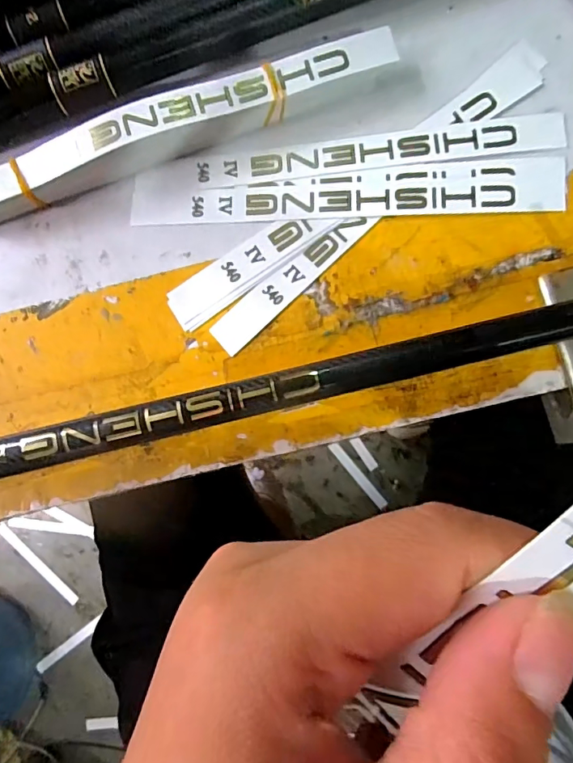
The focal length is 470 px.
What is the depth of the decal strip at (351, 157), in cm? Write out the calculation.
Edges: (138, 178), (565, 130)
True span: about 23.3 cm
Span in pixels = sqrt((565 - 138)^2 + (178 - 130)^2) = 430 px
Distance = focal length * true span / span in pixels = 470 * 23.3 / 430 = 25.5 cm
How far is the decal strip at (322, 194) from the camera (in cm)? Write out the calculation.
Edges: (132, 199), (567, 183)
True span: about 23.4 cm
Span in pixels = sqrt((567 - 132)^2 + (199 - 183)^2) = 435 px
Distance = focal length * true span / span in pixels = 470 * 23.4 / 435 = 25.3 cm
